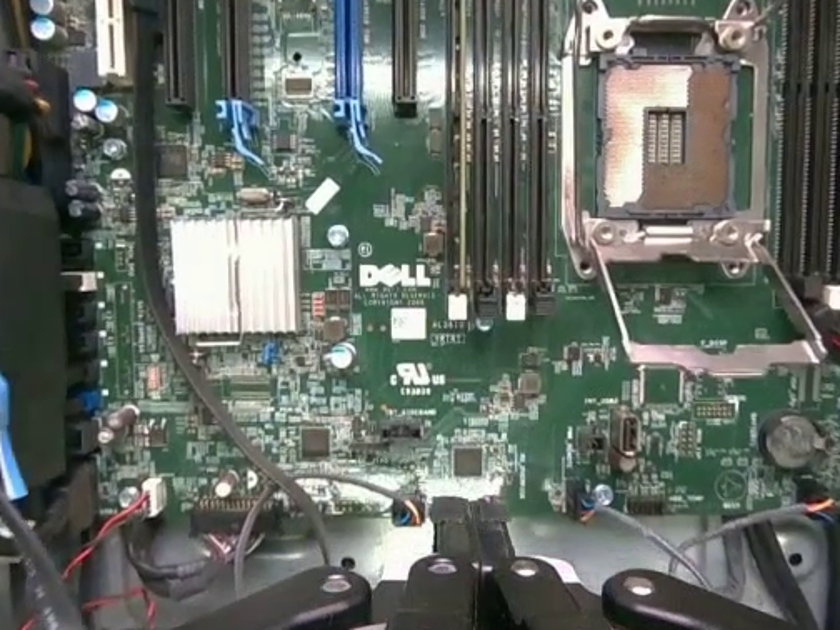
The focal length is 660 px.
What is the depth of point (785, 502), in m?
0.256
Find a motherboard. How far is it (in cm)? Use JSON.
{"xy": [519, 189], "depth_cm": 24.2}
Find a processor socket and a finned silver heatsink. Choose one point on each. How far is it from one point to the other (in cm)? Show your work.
Processor socket: pixel (667, 114), depth ~ 24.0 cm
Finned silver heatsink: pixel (234, 264), depth ~ 23.9 cm
Gap in the image plane ~ 16.8 cm
Depth gap = 24.0 - 23.9 = 0.1 cm
Straight-line distance = sqrt(gap in the image plane**2 + depth gap**2) = sqrt(16.8**2 + 0.1**2) = 16.8 cm
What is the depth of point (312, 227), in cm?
24.5
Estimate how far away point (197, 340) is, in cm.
24.6
